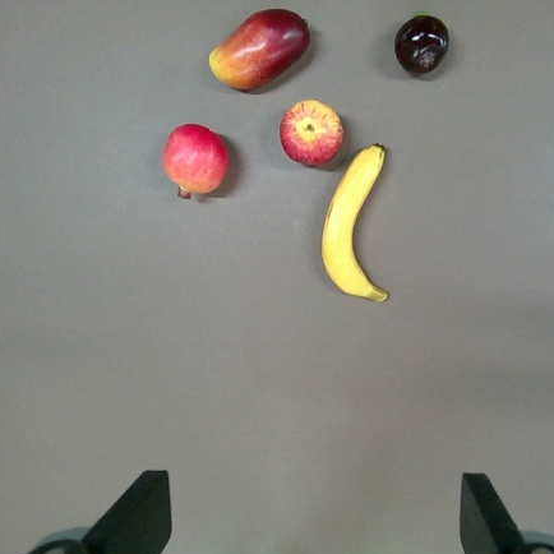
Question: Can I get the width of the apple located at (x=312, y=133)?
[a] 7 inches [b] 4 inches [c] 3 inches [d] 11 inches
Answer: c

